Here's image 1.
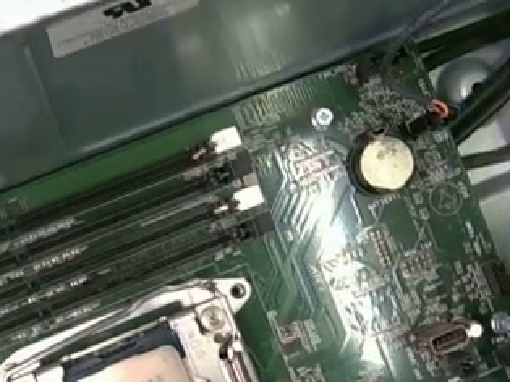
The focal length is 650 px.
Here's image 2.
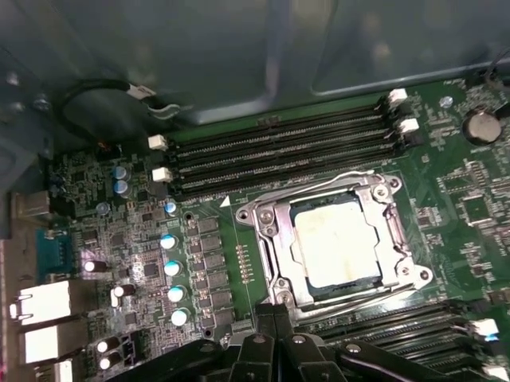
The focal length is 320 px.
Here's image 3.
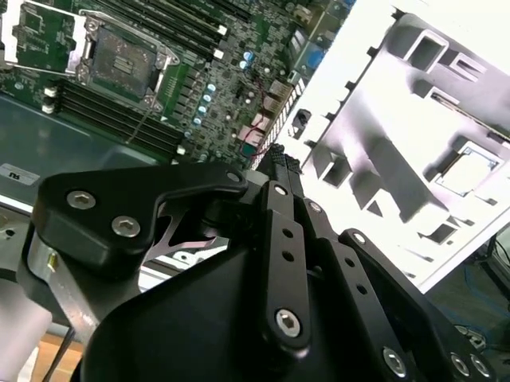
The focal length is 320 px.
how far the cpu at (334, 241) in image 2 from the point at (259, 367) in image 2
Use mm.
101 mm

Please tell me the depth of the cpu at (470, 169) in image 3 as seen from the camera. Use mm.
372 mm

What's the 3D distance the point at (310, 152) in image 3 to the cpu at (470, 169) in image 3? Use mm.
190 mm

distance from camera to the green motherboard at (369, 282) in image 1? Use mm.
240 mm

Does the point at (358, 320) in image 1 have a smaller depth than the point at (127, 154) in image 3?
yes

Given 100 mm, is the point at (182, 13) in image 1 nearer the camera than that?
no

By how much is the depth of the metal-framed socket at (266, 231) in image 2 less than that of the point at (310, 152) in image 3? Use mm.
209 mm

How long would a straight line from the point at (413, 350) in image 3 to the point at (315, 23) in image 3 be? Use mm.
199 mm

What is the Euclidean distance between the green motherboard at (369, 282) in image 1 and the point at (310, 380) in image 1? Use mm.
42 mm

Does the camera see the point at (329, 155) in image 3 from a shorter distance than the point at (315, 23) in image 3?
no

